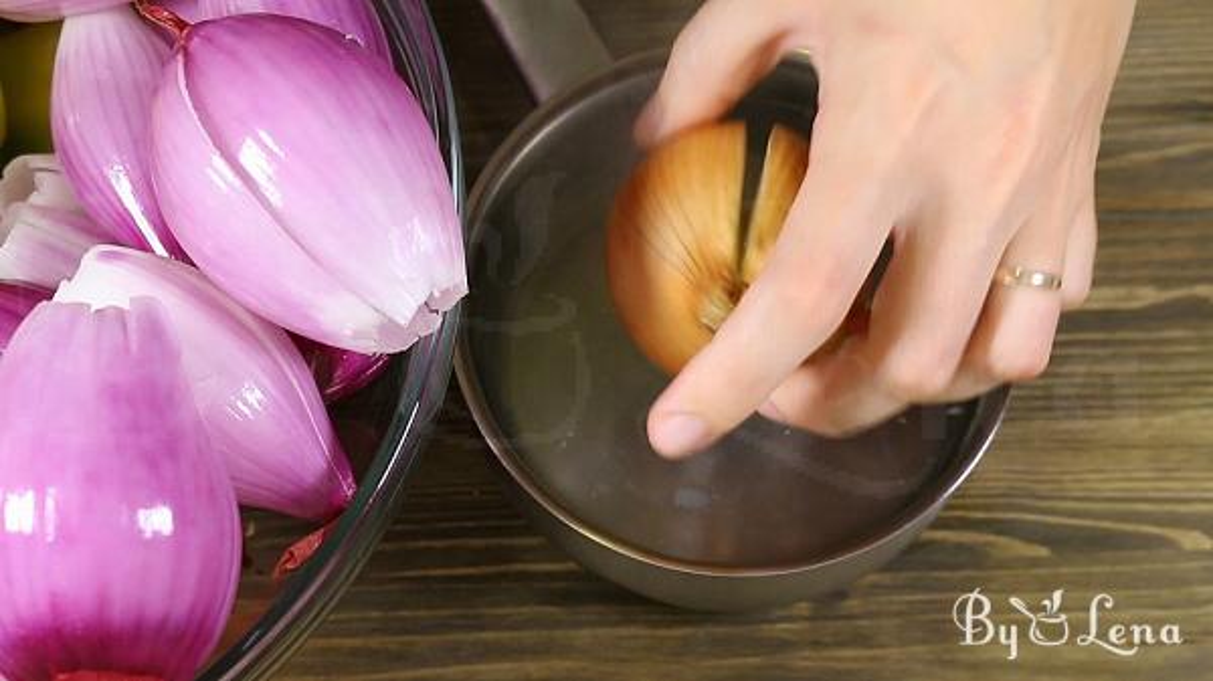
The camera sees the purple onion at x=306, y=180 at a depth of 464 millimetres.
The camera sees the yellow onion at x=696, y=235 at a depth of 560 millimetres.
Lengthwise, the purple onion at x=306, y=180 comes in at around 88 millimetres.
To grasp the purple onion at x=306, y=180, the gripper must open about 61 millimetres.
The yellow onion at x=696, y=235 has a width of 71 millimetres.
